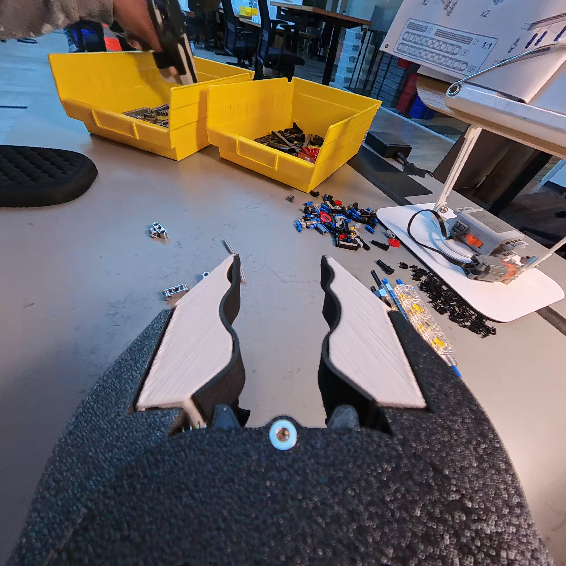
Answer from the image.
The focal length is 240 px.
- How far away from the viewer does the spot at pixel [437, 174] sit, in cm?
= 192.4
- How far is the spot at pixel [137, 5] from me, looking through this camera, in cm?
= 38.0
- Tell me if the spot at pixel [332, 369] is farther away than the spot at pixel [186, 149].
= no
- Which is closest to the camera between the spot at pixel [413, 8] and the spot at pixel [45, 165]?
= spot at pixel [413, 8]
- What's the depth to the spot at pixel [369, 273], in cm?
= 28.5
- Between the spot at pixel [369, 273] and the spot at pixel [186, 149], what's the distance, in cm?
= 37.0
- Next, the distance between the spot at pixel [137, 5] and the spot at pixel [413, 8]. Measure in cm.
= 41.8
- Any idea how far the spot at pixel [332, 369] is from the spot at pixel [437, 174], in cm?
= 240.1
